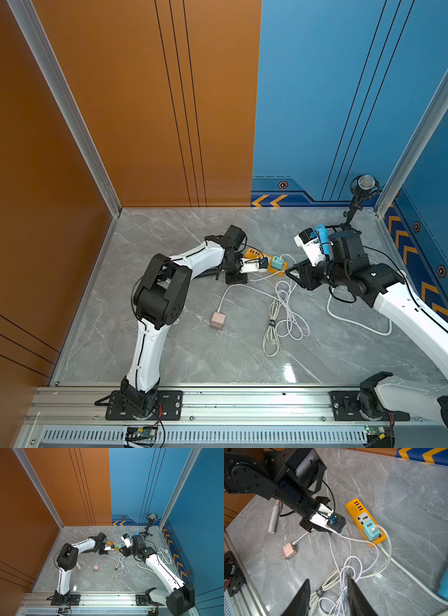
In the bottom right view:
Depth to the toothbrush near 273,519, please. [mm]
Around 403 millimeters.

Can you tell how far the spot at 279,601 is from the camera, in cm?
I'd estimate 30.2 centimeters.

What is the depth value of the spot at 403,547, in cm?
About 28.3 centimeters from the camera.

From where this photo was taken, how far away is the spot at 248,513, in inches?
I'd say 19.3 inches.

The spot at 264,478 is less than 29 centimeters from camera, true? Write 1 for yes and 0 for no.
1

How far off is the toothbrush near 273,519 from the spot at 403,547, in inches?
I get 19.6 inches.

